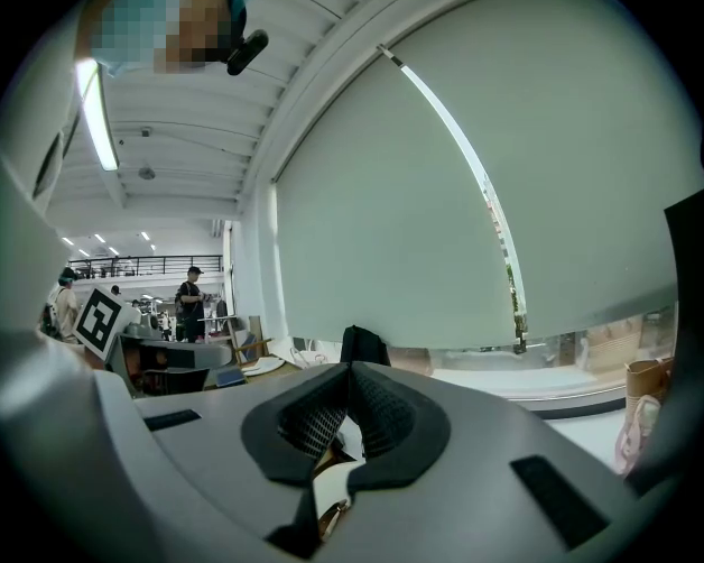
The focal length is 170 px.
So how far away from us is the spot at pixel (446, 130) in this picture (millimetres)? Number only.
489
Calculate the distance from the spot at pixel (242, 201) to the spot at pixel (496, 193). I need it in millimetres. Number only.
2876
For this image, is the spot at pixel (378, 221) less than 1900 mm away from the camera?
Yes
